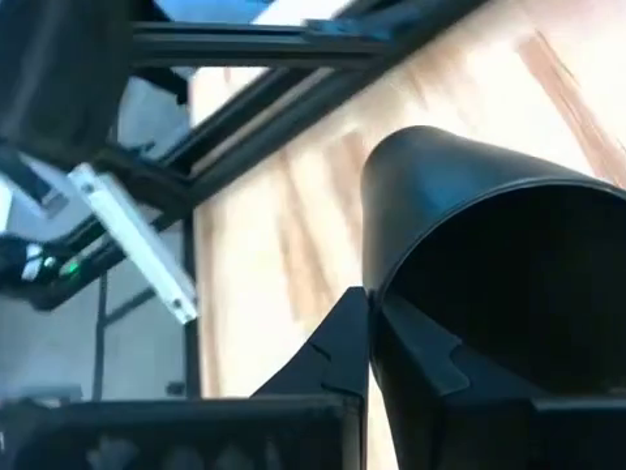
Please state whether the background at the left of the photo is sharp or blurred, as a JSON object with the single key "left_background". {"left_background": "blurred"}
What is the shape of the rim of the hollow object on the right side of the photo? Round
Is the dark grey mug at (524, 273) less than 60 millimeters from the camera? no
Out of the surface at (611, 165) and the surface at (411, 443), which one is the farther away? the surface at (611, 165)
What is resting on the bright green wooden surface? The wooden surface is pale brown, not green; a dark cup is on or above it.
